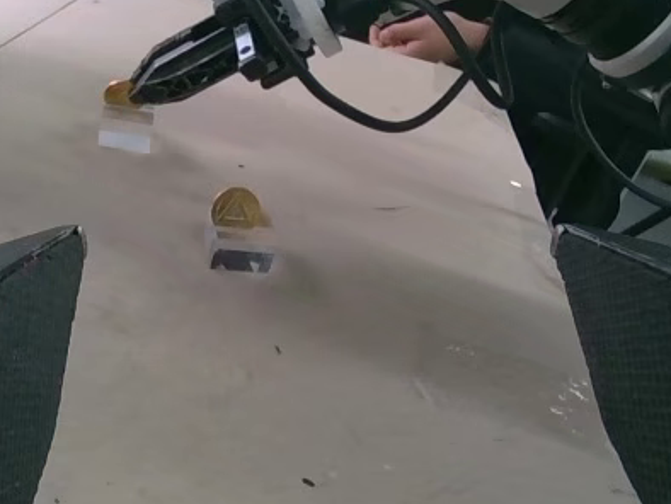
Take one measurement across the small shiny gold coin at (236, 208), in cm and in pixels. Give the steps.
Physical span: about 2.3 cm
Opposite edges: (212, 208), (261, 208)
Span in the image = 261 - 212 = 49 px
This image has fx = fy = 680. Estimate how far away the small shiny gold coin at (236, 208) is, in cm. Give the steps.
Depth = focal length * physical span / span in the image = 680 * 2.3 / 49 = 31.9 cm
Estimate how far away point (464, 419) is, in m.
0.265
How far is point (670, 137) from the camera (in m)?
0.327
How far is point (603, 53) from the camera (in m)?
0.318
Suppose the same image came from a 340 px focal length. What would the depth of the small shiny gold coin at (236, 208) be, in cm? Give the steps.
Depth = focal length * physical span / span in the image = 340 * 2.3 / 49 = 16.0 cm
